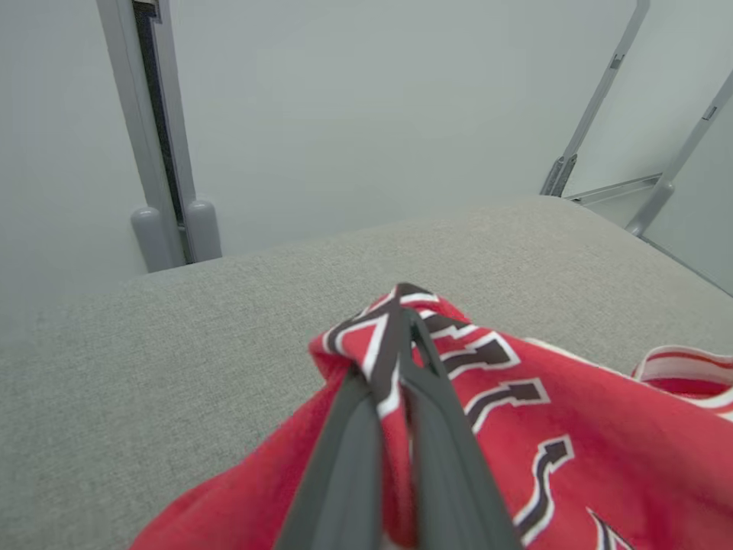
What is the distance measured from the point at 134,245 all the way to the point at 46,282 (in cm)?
11.7

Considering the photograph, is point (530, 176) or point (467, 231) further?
point (530, 176)

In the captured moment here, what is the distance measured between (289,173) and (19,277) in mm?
387

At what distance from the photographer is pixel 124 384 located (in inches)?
8.51

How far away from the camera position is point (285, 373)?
9.12 inches

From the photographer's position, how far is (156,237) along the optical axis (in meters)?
0.577

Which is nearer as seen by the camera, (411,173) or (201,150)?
(201,150)

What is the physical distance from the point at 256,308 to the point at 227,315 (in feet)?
0.061

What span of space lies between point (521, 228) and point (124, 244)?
0.555m

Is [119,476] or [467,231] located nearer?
[119,476]

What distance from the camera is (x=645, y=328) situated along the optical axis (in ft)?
1.071

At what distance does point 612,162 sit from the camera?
47.41 inches

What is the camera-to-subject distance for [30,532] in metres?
0.157

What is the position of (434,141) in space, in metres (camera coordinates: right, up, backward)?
(0.138, 0.269, -0.747)

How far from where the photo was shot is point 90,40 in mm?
401

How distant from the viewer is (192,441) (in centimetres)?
19.3

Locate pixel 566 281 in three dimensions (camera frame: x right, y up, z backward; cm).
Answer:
(20.2, -0.7, -36.6)
